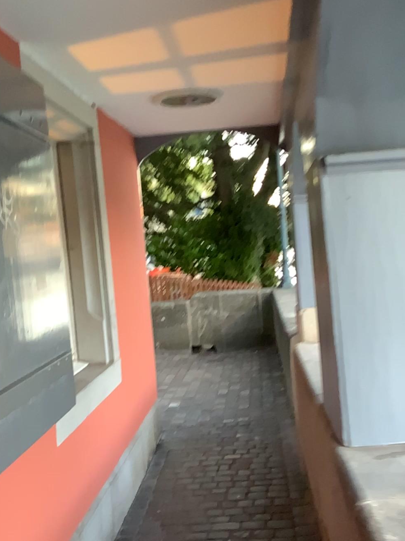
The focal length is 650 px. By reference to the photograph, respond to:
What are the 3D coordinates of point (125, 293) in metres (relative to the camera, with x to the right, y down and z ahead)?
(-0.47, 0.14, 4.01)

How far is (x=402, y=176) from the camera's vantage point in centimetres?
201

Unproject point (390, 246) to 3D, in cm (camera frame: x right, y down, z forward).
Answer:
(59, -7, 203)

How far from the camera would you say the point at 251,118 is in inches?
170

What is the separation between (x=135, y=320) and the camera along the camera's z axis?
421 centimetres

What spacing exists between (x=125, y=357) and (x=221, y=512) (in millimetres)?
1062

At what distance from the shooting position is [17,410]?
1927 mm

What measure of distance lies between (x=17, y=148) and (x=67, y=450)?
3.89ft

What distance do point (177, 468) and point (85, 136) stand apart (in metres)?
2.04

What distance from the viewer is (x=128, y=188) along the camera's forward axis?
13.7 feet

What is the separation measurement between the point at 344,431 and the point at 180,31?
1.57 metres

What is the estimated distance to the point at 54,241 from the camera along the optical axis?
8.31ft

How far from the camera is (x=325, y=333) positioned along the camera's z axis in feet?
7.95

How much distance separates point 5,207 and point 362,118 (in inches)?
43.8

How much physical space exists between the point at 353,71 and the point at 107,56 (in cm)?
127

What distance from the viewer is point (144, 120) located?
4279 mm

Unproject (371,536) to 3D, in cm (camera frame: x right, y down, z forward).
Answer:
(39, 61, 147)

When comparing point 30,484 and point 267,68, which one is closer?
point 30,484

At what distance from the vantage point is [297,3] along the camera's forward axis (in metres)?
1.77
